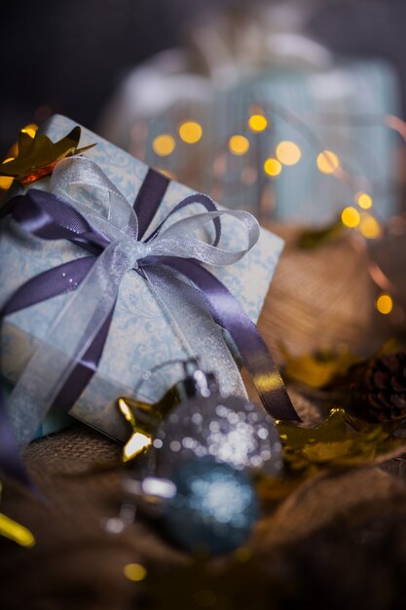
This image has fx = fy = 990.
**Question:** Camera distance of the golden leaf decoration near 317,366? I need it in centimetres. Digits only.
**Answer:** 44.7

**Question:** Camera distance of the glittery ornament ball near 217,436? I need it in centimetres. Digits only.
**Answer:** 30.4

**Question:** Camera distance of the surface at 313,386? I need it in centimetres. Digits only.
**Answer:** 43.8

**Question:** Camera distance of the ribbon tail near 66,343? I need it in centimetres. Digits only.
**Answer:** 33.1

**Question:** Camera distance of the golden star decoration near 144,421? I need it in centimetres. Digits only.
**Answer:** 34.1

